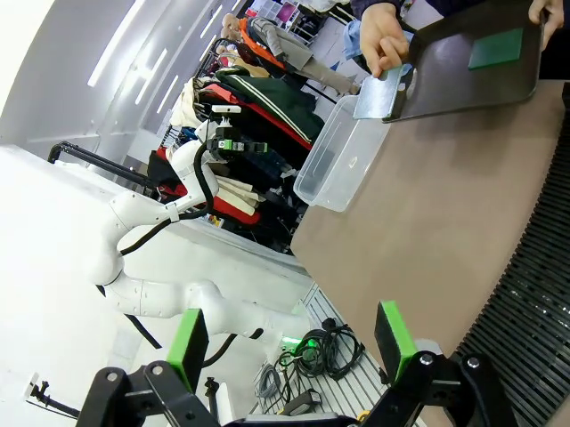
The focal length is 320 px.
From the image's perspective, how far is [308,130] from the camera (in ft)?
6.32

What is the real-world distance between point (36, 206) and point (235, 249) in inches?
53.83

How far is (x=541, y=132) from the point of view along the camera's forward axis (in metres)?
0.38

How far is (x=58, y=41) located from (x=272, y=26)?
206.1 centimetres

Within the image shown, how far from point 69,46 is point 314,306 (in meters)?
2.52

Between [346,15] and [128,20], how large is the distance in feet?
7.12

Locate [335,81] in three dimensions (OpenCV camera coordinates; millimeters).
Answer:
(526, -1488, 3172)

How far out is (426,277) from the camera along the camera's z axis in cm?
51.8

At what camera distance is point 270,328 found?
950mm

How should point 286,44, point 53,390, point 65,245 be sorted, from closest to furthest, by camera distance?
point 65,245 → point 53,390 → point 286,44

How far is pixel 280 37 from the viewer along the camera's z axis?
2.87m

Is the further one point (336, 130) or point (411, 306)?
point (336, 130)

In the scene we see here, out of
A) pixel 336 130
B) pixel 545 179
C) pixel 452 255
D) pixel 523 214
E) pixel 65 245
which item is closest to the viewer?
pixel 545 179

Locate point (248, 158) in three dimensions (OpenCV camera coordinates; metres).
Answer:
(-0.235, -0.388, 1.963)

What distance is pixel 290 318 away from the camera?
1.00m

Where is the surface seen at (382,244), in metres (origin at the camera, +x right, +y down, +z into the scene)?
(0.206, 0.049, 0.664)

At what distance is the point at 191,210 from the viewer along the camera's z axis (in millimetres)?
922

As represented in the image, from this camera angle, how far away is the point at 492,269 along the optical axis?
401 millimetres

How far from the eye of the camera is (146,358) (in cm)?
203.5

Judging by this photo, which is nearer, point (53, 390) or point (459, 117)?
point (459, 117)

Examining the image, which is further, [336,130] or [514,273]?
[336,130]

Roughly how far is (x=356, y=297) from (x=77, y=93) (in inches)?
121.65

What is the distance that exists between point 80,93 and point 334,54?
3.73 metres
